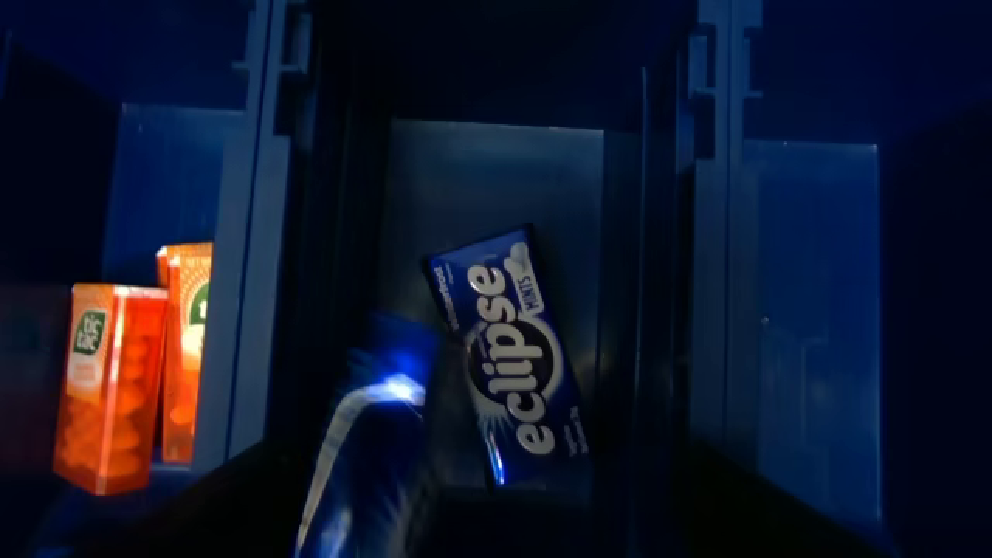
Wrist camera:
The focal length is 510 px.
With a tolerance of 1 cm, is the gripper pointed at the mint pack at x=512, y=357? Yes or no?
No.
Estimate how much forward motion is left before the fingertips draw level with the mint pack at x=512, y=357. I need it in centimetres. No need to be exact.
The mint pack at x=512, y=357 is 6 cm ahead.
